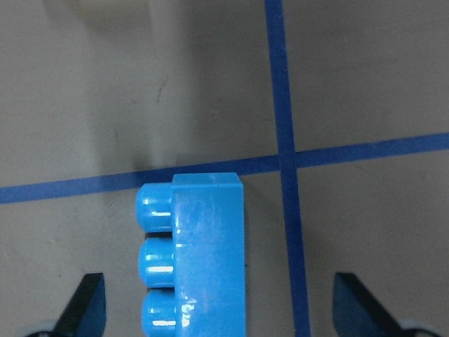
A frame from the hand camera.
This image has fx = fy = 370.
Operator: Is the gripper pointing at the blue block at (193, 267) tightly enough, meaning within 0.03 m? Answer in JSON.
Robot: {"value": true}
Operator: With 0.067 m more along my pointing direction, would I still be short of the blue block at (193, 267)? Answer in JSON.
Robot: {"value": false}
